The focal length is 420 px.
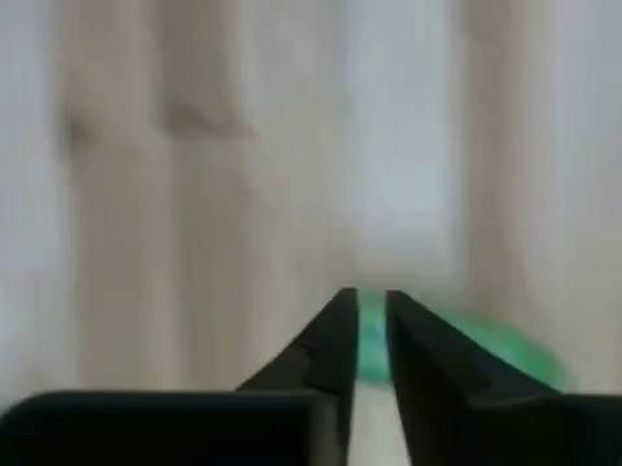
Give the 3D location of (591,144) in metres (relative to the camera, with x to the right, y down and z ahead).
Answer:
(0.127, -0.040, 0.183)

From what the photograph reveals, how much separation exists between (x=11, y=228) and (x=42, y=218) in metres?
0.014

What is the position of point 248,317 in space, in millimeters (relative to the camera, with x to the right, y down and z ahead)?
(-28, 38, 191)

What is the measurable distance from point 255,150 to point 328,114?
0.035 meters

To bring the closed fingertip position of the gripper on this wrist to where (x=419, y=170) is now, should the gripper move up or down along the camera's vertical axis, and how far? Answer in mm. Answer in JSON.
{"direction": "up", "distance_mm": 47}

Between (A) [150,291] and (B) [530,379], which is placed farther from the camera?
(A) [150,291]

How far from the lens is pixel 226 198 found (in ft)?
0.617

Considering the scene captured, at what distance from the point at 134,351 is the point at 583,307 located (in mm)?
207

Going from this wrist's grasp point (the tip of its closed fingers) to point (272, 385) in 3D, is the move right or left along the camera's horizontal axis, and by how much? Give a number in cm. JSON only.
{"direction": "left", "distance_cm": 2.2}

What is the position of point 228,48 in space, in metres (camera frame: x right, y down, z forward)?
(-0.035, -0.080, 0.183)

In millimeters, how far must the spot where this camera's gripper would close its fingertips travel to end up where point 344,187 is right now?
87

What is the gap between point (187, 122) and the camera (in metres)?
0.186

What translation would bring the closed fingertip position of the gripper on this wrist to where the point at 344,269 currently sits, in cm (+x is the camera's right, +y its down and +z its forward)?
(-0.1, -0.2, 8.1)

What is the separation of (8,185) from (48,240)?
29mm

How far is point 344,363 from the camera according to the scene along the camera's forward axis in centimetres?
6.7

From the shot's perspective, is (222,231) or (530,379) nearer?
(530,379)

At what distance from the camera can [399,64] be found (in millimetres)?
182

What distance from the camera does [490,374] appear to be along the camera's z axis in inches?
2.44

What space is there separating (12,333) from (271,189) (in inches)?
5.23

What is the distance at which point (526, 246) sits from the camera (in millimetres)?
187

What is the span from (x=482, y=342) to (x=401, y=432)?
0.057 metres

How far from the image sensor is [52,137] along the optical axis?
18.8 centimetres

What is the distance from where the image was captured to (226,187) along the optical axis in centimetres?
18.8

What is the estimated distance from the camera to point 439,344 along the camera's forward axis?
7.3 centimetres
